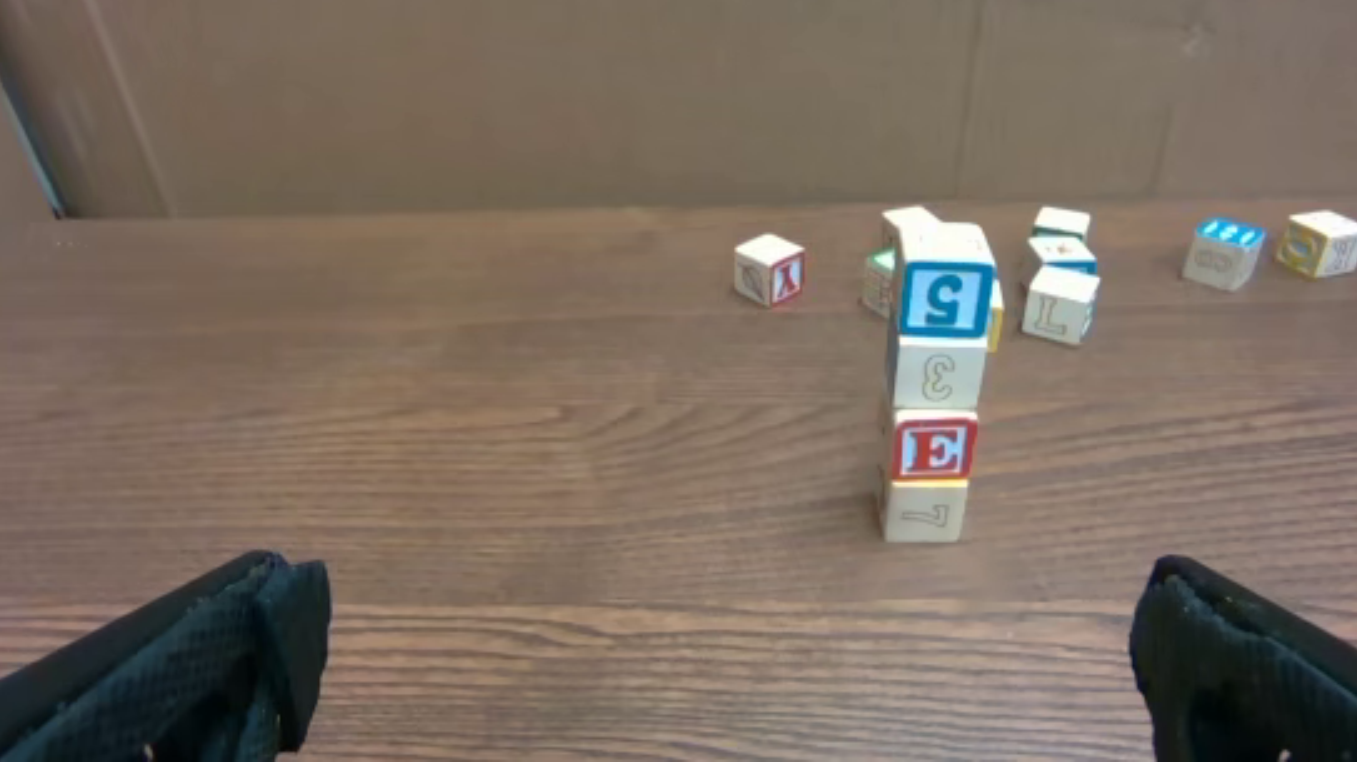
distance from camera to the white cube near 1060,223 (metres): 0.50
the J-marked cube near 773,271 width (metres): 0.04
